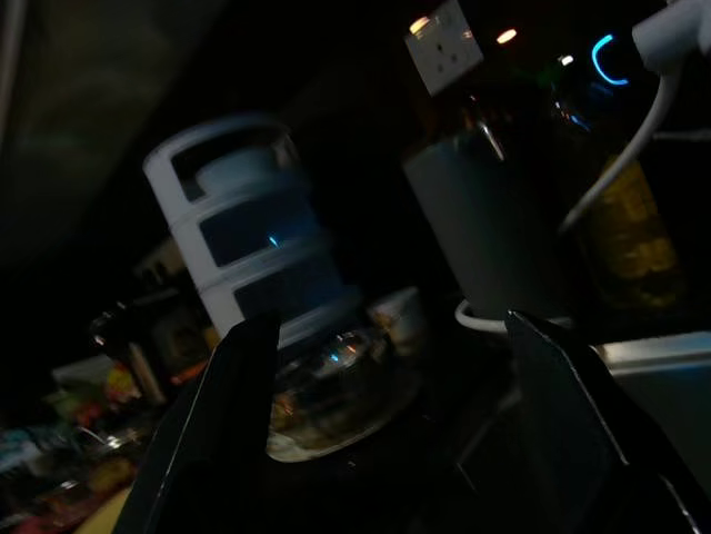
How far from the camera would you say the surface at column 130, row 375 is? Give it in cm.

~90.9 centimetres

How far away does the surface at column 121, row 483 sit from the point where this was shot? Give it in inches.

~26.1 inches

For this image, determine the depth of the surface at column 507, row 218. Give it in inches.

~18.5 inches

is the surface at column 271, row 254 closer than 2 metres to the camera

yes

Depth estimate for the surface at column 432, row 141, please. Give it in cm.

~47.9 centimetres

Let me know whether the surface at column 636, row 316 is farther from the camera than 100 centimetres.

no

